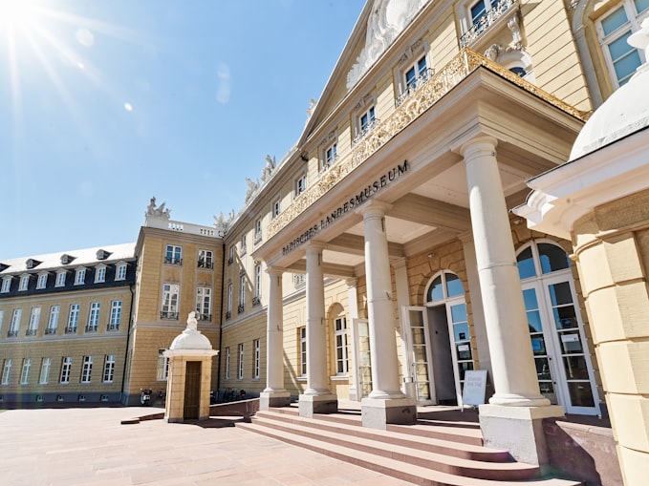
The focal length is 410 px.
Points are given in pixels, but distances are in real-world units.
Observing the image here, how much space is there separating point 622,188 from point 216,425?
12031 millimetres

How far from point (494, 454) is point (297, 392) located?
40.3ft

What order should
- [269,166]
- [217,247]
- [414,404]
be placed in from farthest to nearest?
[217,247] > [269,166] > [414,404]

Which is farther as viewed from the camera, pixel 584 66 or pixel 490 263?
pixel 584 66

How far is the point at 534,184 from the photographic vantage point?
2647 millimetres

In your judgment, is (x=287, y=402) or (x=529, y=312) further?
(x=287, y=402)

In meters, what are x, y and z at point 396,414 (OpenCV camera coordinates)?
(1.25, 3.00, 7.21)

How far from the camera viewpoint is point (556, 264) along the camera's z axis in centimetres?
795

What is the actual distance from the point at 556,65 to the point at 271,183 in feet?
48.4

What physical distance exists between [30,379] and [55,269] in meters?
8.14

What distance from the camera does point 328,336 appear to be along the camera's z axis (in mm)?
14718

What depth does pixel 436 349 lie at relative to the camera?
35.1 ft

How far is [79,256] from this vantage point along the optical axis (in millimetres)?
34142

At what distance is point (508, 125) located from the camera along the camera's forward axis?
20.7 feet

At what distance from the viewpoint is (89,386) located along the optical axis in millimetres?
26589

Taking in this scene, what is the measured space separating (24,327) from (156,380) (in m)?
14.1

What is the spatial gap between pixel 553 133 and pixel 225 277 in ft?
76.9

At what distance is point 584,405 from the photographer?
7.25 metres

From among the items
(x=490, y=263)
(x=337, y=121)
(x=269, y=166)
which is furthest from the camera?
(x=269, y=166)

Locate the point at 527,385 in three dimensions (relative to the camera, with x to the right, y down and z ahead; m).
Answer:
(2.55, 1.79, 5.18)

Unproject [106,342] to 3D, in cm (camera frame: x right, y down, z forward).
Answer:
(-1451, 661, 2744)

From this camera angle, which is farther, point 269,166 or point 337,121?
point 269,166

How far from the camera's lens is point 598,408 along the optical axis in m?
6.91
